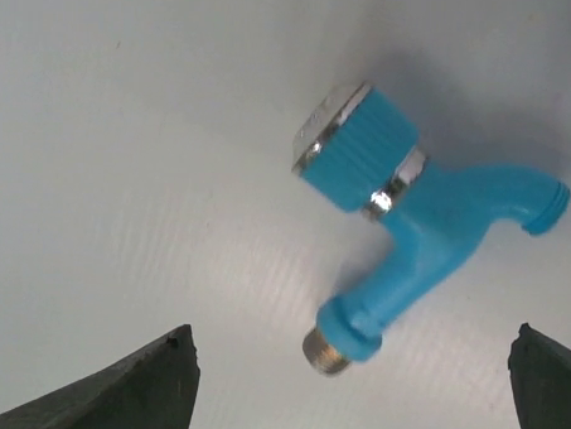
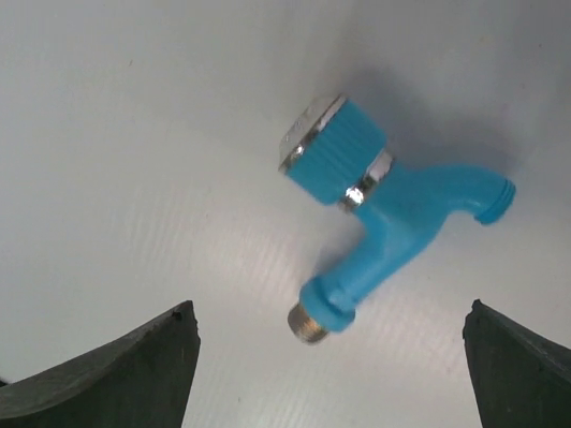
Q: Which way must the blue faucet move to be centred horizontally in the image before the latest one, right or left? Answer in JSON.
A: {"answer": "left"}
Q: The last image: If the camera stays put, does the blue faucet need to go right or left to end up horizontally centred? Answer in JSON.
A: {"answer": "left"}
